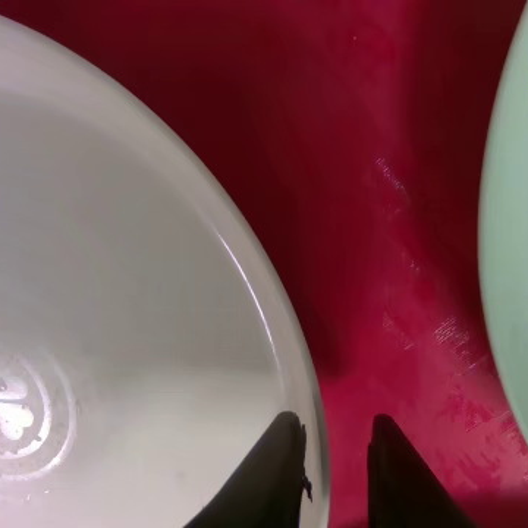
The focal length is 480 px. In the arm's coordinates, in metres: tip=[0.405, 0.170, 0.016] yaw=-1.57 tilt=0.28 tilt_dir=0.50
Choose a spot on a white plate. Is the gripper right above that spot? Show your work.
White plate: at (90, 365)
Going straight down, the gripper lands at: (343, 389)
Offset right in the image ≈ -0.062 m
Offset up in the image ≈ 0.004 m
Image right, in the arm's axes = (cos(yaw), sin(yaw)) = (cos(-1.57), sin(-1.57)) = (0.001, -1.000)
Image up, in the arm's axes = (-sin(yaw), cos(yaw)) = (1.000, 0.001)
Move = offset right · image right + offset up · image up = -0.062 · (0.001, -1.000) + 0.004 · (1.000, 0.001) = (0.004, 0.062) m
Target = tip + move = (0.405, 0.170) + (0.004, 0.062) = (0.409, 0.232) m
Distance to move = √(0.004² + 0.062²) = 0.062 m
Lined up (within 0.02 m)? 0.062 ≥ 0.02, so no
